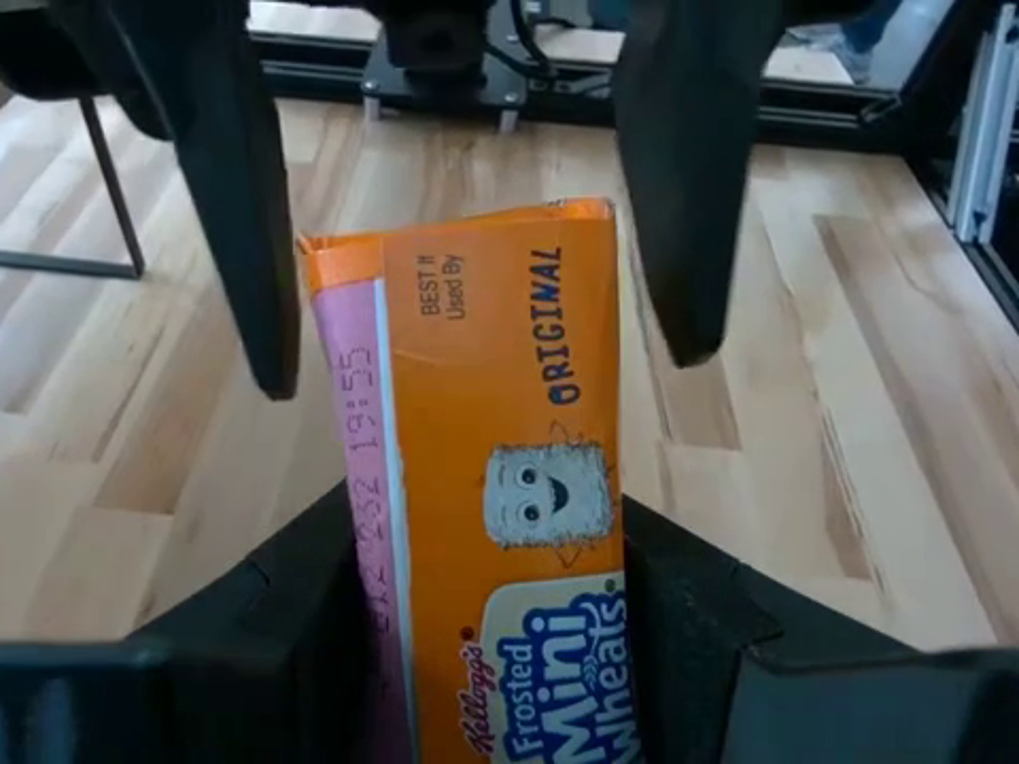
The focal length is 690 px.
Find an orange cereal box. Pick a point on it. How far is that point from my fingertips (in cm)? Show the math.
Where the fingertips would meet: pixel (480, 508), depth: about 11.0 cm
Orange cereal box: pixel (465, 308), depth: about 7.4 cm
Ahead = object depth - fingertip depth = 7.4 - 11.0 = -3.6 cm
Right of the fingertips: about -0.5 cm
Down from the fingertips: about -2.8 cm
Straight-line distance = sqrt(ahead^2 + right^2 + down^2) = sqrt((-3.6)^2 + (-0.5)^2 + (-2.8)^2) = 4.6 cm
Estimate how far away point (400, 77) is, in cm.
53.5
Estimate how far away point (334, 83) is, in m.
0.55
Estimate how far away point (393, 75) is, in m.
0.54
